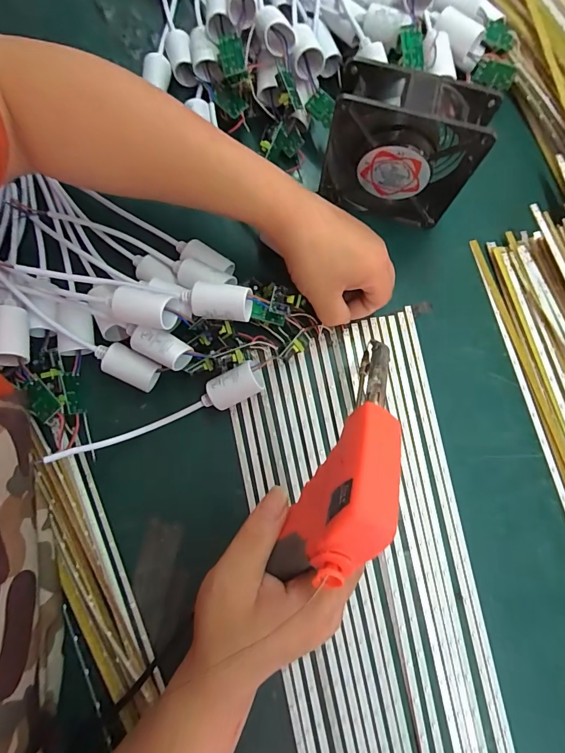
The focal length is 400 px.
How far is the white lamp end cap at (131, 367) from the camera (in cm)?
34.4
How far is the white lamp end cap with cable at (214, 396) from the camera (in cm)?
33.2
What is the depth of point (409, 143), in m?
0.320
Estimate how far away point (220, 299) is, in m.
0.296
